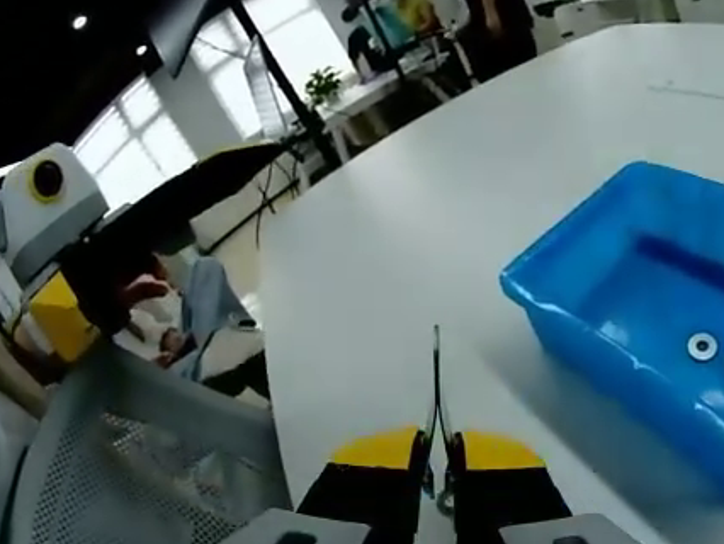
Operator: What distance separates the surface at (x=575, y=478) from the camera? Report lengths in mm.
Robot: Roughly 115mm
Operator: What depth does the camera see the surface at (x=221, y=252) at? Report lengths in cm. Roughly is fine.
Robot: Roughly 404cm
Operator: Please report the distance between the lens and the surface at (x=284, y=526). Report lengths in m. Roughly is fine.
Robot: Roughly 0.05m
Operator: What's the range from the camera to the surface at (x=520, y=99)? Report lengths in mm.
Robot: Roughly 502mm
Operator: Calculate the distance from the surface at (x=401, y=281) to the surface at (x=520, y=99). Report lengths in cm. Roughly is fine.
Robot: Roughly 42cm
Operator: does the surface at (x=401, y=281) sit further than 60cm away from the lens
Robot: No
